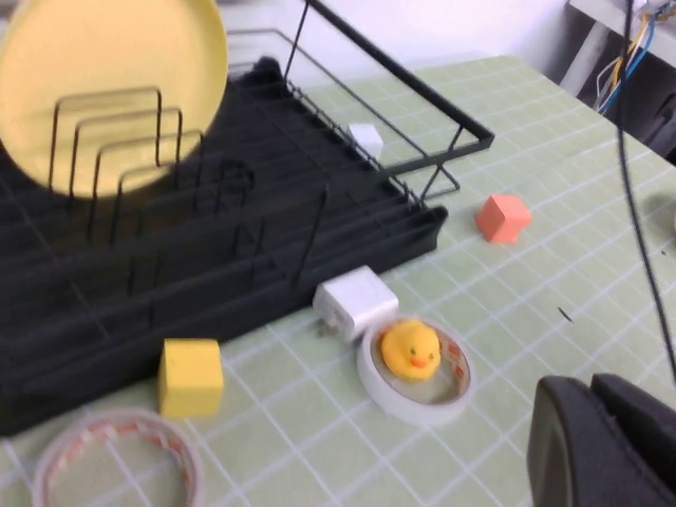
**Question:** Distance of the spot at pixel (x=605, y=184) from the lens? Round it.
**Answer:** 85 cm

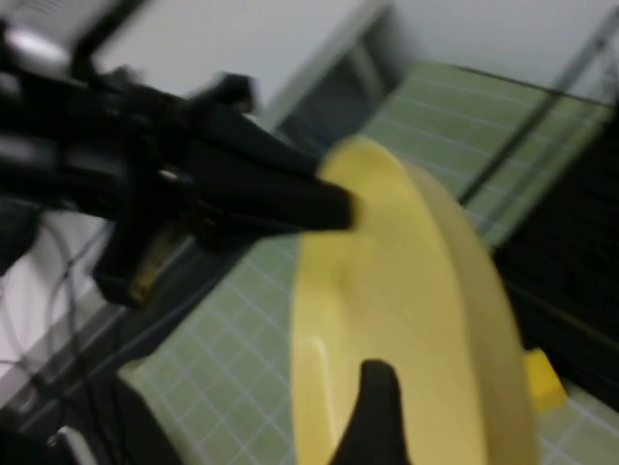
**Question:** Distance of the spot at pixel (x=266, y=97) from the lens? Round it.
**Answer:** 84 cm

